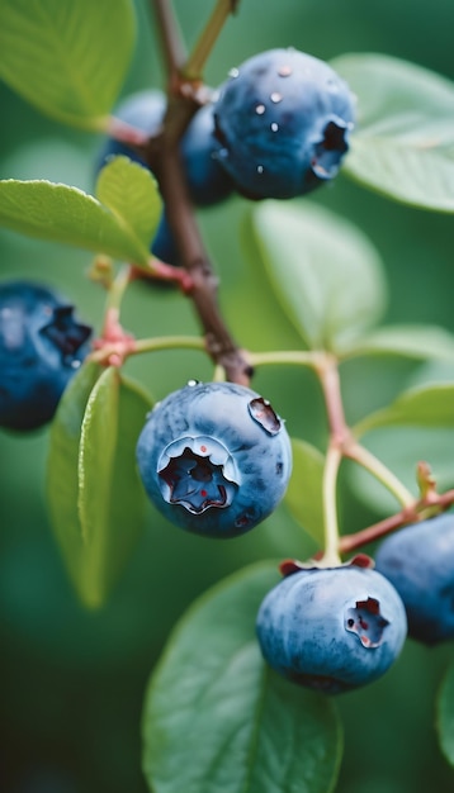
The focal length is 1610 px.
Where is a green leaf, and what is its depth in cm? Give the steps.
Position in the image: (95, 478)
Endpoints: (93, 604), (98, 369)
Span in pixels = √((98 - 93)² + (604 - 369)²) = 235 px
Physical span ≈ 2.5 cm
Distance from the camera = focal length · physical span / span in pixels = 1610 · 2.5 / 235 = 17.1 cm
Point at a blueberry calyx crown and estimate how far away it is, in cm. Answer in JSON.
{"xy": [198, 474], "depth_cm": 15.0}
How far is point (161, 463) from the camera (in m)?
0.150
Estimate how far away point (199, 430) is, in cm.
15.0
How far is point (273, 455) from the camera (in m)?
0.151
